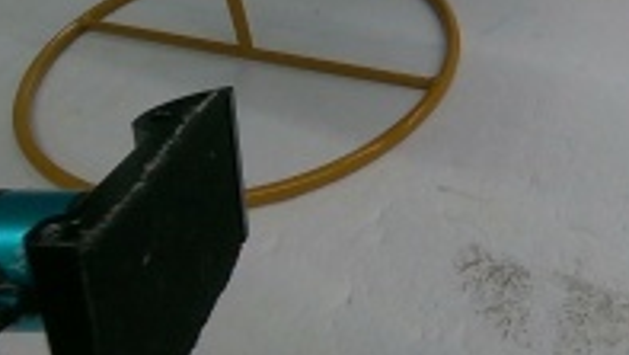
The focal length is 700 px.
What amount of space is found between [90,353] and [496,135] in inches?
6.31

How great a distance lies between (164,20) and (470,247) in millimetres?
170

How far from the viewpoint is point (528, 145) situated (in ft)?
0.665

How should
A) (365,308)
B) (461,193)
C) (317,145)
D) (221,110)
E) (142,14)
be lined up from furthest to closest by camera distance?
(142,14)
(317,145)
(461,193)
(365,308)
(221,110)

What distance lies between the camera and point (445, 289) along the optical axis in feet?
0.568

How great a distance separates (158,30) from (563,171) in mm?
167

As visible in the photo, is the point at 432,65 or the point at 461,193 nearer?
the point at 461,193

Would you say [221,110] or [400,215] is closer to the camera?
[221,110]

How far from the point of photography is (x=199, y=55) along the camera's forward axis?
26.7 cm

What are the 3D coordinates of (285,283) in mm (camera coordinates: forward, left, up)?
(184, 6, -26)

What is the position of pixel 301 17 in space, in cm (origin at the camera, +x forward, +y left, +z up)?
(27.7, 0.5, 6.4)

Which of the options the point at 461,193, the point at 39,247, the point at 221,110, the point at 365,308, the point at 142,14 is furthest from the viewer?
the point at 142,14

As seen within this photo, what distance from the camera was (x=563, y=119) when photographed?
0.683 feet

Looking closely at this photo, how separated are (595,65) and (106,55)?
7.16 inches

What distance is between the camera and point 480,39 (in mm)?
245

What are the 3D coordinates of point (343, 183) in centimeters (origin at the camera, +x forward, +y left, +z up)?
(20.6, -0.9, -0.2)

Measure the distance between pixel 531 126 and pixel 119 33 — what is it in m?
0.169

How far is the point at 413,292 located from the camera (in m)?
0.175

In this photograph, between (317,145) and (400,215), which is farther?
(317,145)

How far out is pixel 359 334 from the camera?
0.555 feet

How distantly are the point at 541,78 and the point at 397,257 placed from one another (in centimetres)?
8.7

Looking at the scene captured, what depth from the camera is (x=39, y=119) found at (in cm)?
25.4

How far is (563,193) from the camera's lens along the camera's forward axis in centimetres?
18.7
